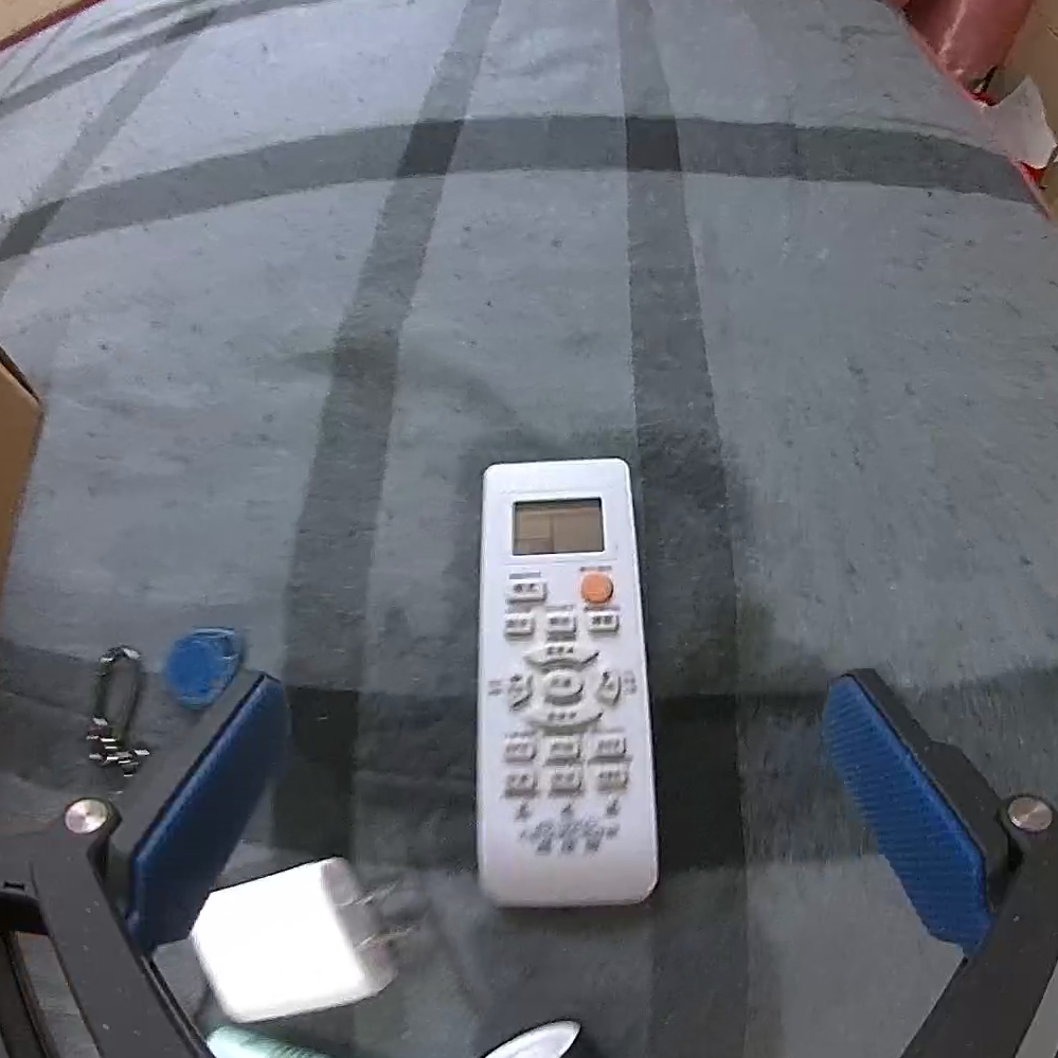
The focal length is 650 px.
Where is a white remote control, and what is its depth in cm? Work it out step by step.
Pixel: (563, 687)
Edge pixels: (478, 686), (646, 680)
Size in the image = √((646 − 478)² + (686 − 680)²) = 168 px
Actual size ≈ 4.8 cm
Distance = focal length × actual size ÷ size in the image = 650 × 4.8 ÷ 168 = 18.6 cm
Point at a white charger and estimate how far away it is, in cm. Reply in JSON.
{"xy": [293, 940], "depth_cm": 13.7}
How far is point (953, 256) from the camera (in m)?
0.261
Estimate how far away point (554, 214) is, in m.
0.283
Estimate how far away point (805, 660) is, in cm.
18.7
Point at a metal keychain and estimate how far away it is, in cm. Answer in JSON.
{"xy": [110, 745], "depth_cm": 17.8}
